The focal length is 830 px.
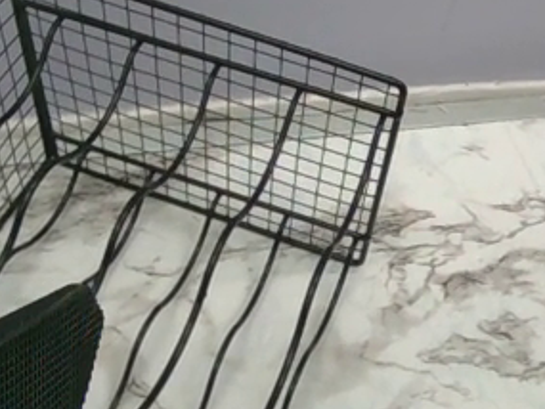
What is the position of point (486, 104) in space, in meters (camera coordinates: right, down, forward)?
(0.153, -0.071, 0.574)

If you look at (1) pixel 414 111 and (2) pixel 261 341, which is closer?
(2) pixel 261 341

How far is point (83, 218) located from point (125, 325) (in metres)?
0.076

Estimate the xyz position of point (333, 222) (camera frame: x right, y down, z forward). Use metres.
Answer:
(0.038, 0.011, 0.497)

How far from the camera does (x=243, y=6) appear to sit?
49.7 cm

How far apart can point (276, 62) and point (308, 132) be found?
5.0cm

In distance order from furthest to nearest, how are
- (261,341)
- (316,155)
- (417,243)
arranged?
(316,155) > (417,243) > (261,341)

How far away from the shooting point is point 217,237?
19.06 inches

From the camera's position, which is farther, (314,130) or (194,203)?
(314,130)

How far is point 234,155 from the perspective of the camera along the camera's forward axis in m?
0.525

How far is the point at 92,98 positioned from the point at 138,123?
3.1 cm

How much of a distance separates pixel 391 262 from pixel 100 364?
171mm

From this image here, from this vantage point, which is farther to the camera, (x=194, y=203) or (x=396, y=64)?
(x=396, y=64)

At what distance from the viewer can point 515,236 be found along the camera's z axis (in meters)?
0.501

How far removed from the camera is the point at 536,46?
568mm

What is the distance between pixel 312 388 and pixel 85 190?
7.08 inches

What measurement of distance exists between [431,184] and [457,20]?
0.367ft

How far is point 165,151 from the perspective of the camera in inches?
20.51

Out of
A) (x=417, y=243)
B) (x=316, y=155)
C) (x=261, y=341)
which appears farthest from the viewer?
(x=316, y=155)

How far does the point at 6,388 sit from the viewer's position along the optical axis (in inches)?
4.46

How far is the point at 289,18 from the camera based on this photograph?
51.0 centimetres

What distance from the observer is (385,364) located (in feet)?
1.448

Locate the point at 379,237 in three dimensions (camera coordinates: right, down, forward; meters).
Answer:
(0.065, 0.020, 0.494)
